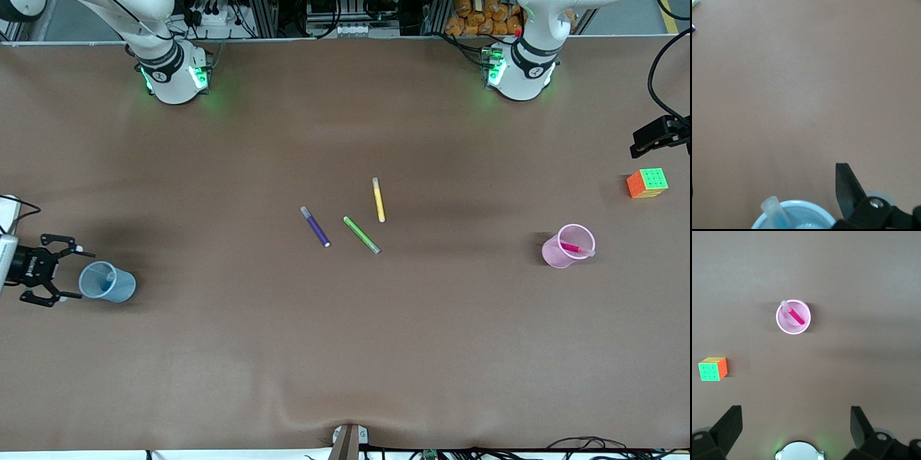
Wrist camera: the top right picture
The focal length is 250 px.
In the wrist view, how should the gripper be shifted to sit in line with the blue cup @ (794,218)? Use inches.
right by 1.0 inches, down by 3.5 inches

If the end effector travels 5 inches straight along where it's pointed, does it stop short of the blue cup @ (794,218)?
nope

